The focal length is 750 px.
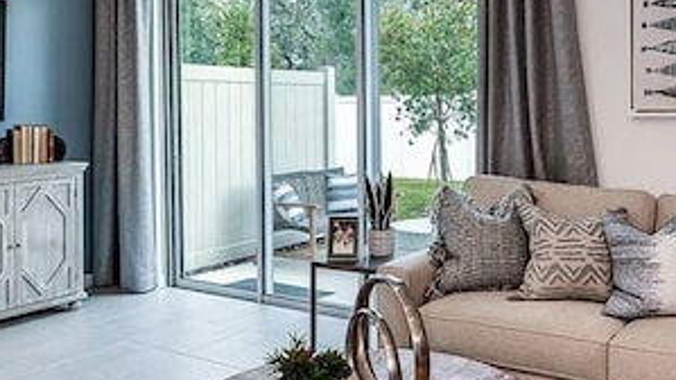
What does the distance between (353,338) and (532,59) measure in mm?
1924

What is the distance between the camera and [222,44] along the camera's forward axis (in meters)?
5.09

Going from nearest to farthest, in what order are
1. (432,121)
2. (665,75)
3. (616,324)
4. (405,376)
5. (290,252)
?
1. (405,376)
2. (616,324)
3. (665,75)
4. (432,121)
5. (290,252)

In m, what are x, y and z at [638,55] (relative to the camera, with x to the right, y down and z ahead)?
(1.33, -0.59, 3.15)

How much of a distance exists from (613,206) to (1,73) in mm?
3778

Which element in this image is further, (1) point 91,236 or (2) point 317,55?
(1) point 91,236

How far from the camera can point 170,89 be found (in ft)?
17.5

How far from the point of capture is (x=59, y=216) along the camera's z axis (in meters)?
4.85

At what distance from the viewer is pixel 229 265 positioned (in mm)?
5300

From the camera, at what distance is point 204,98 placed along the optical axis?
5.26m

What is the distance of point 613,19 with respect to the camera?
3.22m

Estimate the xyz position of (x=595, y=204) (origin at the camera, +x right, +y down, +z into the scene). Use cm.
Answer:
(109, 6, 308)

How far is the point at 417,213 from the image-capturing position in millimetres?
4178

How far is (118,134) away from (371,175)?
1971 mm

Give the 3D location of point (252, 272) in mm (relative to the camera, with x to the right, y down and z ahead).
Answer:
(-542, 527, 5145)

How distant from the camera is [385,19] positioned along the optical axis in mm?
4235

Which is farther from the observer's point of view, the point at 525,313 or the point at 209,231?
the point at 209,231

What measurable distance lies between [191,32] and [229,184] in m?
1.08

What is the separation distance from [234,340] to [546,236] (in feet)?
6.43

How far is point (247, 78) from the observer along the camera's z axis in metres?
5.00

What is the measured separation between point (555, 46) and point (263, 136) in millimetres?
2127

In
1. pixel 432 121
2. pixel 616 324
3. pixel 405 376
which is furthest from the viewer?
pixel 432 121

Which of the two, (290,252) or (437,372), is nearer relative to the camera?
(437,372)
